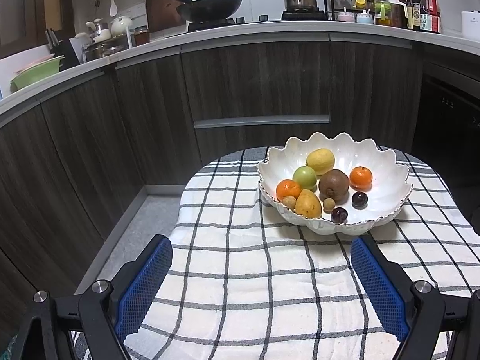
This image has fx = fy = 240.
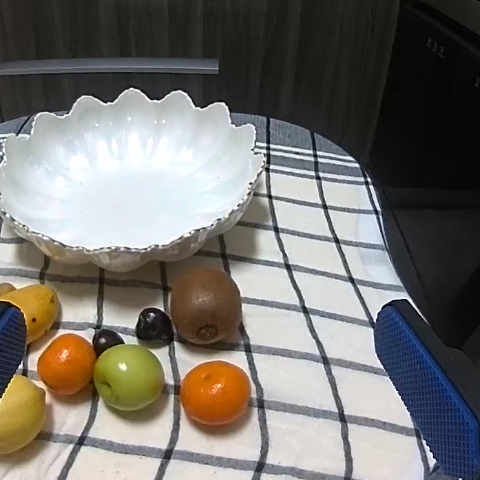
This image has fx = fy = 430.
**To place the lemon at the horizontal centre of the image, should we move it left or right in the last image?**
Right

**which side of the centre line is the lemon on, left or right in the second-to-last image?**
Right

